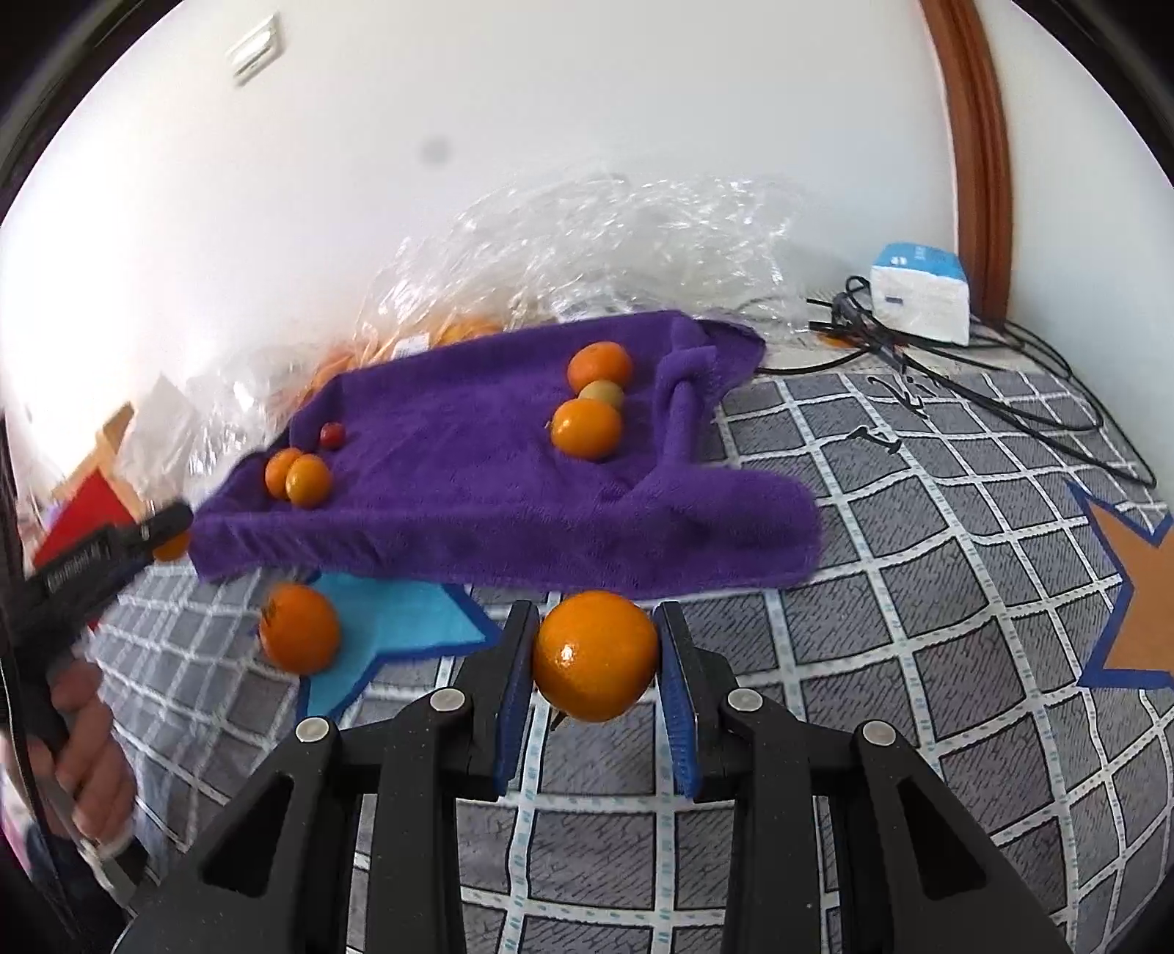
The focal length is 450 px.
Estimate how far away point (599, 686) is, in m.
0.094
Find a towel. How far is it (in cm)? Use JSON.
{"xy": [454, 485], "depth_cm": 24.6}
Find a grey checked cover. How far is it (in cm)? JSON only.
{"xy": [952, 614], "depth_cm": 12.1}
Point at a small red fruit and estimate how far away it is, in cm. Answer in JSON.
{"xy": [332, 439], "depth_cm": 31.6}
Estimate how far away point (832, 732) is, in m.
0.069
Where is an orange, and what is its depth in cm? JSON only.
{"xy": [596, 650], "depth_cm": 9.6}
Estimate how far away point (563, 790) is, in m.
0.119
